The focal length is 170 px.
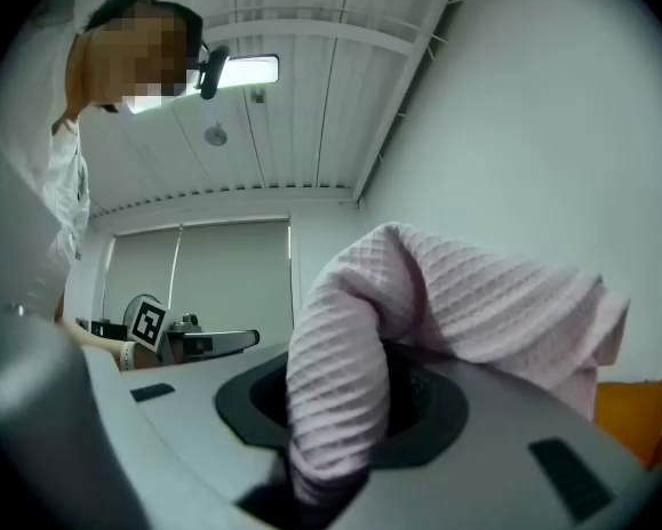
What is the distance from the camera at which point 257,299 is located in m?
1.99

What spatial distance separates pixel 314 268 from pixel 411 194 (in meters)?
1.30

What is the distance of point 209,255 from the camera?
2.06 meters

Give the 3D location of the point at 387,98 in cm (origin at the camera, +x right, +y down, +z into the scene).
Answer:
(44.3, -137.1, 101.9)

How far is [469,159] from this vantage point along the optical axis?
67.2cm

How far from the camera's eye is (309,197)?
217.8 centimetres

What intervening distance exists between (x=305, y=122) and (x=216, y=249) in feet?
6.16

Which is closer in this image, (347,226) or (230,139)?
(230,139)

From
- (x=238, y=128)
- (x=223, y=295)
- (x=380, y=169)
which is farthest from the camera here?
(x=223, y=295)

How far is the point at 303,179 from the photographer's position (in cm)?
207.6

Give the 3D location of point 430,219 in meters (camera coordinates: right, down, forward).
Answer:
(0.703, -0.317, 1.082)

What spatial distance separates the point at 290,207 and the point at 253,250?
758 millimetres

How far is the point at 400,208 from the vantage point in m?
1.44

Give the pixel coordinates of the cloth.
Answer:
[464, 300]

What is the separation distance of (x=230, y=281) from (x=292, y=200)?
1302mm

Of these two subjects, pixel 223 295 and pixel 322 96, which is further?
pixel 223 295

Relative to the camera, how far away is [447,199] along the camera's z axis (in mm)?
900

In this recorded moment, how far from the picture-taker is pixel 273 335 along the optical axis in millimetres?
1906
